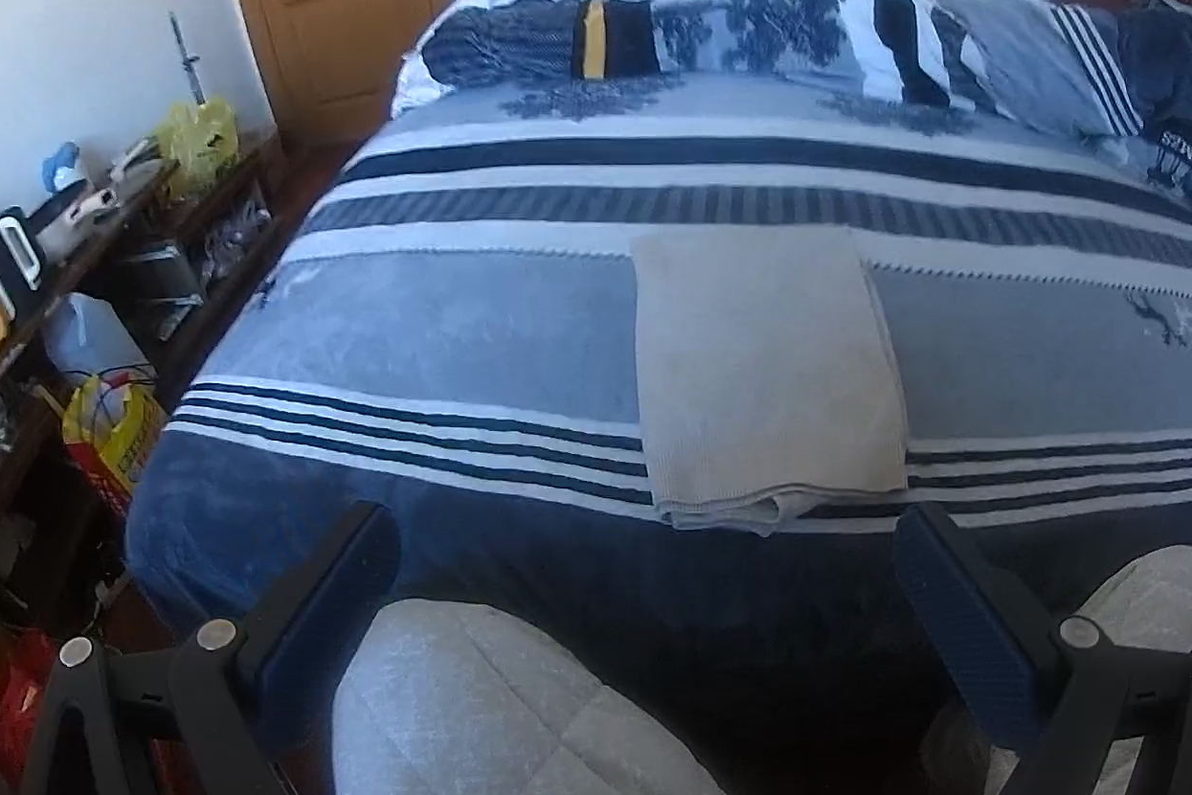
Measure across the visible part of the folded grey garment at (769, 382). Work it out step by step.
Real span ≈ 23.3 cm
Endpoints: (636, 389), (900, 376)
Span in the image = sqrt((900 - 636)^2 + (389 - 376)^2) = 264 px
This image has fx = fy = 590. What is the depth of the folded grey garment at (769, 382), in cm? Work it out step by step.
Depth = focal length * real span / span in the image = 590 * 23.3 / 264 = 52.1 cm
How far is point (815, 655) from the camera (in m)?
0.369
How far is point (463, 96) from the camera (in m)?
1.110
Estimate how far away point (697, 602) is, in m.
0.382
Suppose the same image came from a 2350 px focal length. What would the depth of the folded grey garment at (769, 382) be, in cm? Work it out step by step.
Depth = focal length * real span / span in the image = 2350 * 23.3 / 264 = 207.4 cm
